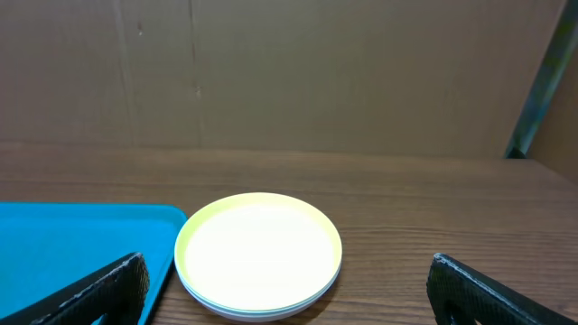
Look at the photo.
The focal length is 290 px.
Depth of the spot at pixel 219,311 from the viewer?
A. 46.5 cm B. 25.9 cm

B

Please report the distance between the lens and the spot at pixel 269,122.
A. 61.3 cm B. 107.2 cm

A

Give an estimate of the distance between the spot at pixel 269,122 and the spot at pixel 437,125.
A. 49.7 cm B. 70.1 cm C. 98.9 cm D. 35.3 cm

D

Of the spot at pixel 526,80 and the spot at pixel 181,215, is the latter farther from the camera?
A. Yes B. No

B

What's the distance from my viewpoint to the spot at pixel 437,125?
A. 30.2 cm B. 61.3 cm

B

